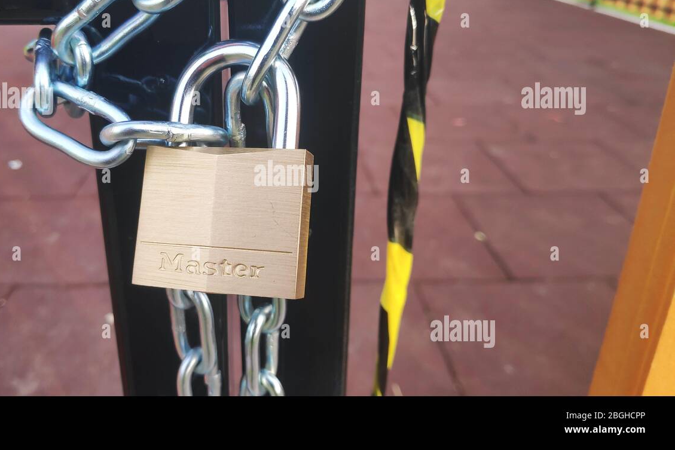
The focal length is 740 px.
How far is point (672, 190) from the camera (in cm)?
30.7
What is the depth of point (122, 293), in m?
0.276
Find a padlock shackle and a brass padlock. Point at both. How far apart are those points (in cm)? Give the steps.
Padlock shackle: at (243, 58), depth ≈ 21.7 cm
Brass padlock: at (228, 201), depth ≈ 22.6 cm
Difference across the image ≈ 4.2 cm
Depth difference = 22.6 - 21.7 = 0.9 cm
Straight-line distance = √(difference across the image² + depth difference²) = √(4.2² + 0.9²) = 4.3 cm
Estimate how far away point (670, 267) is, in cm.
30.8
